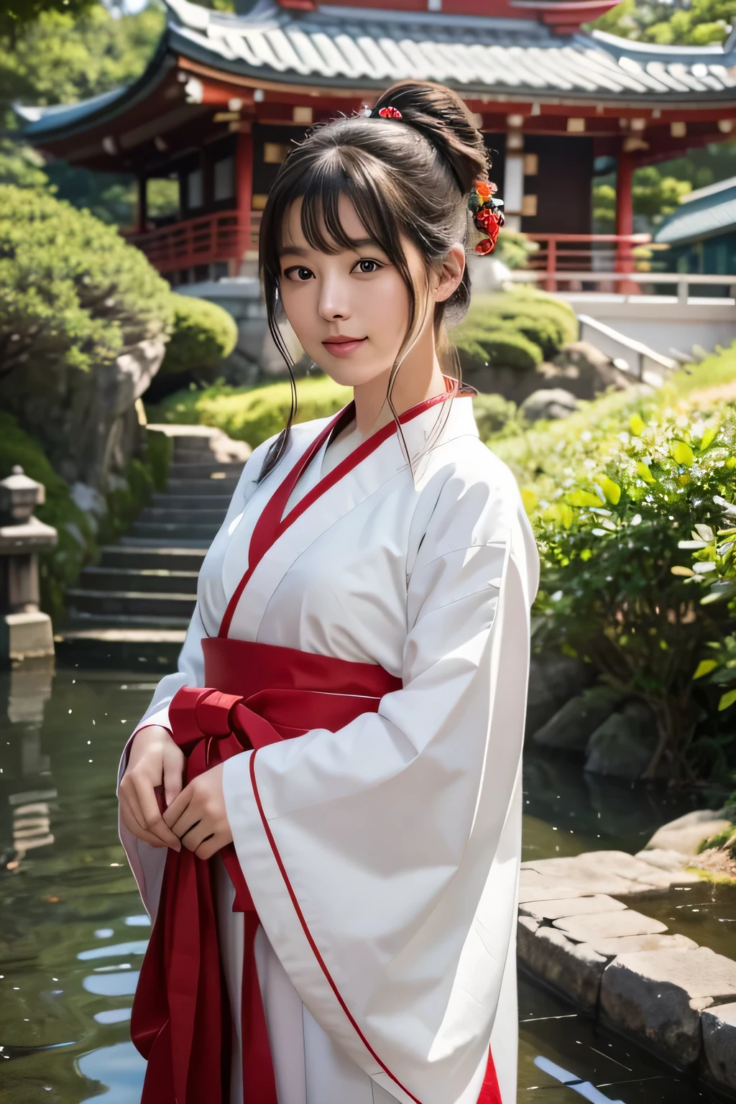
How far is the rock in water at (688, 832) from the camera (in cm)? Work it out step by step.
Edge pixels: (647, 849), (722, 812)
Physical size ≈ 31.2 cm
Size in pixels = √((722 - 647)² + (849 - 812)²) = 84 px
Focal length ≈ 1080 px
Distance = focal length × physical size / size in pixels = 1080 × 31.2 / 84 = 401.1 cm
